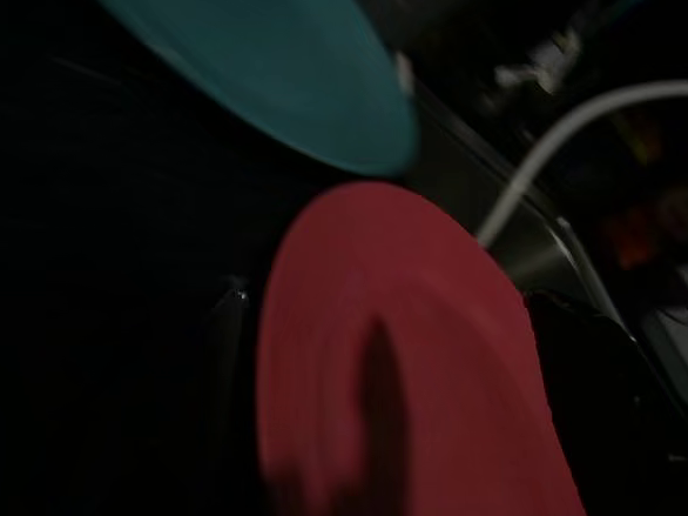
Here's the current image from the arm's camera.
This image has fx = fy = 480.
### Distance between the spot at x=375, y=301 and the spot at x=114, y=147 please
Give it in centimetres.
9.8 centimetres

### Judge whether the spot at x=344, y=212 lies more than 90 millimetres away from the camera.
yes

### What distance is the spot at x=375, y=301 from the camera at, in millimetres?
175 millimetres

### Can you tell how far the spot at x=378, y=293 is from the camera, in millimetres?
179 millimetres

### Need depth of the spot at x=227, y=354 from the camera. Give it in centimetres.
8.5 centimetres

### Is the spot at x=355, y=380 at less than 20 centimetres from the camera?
yes

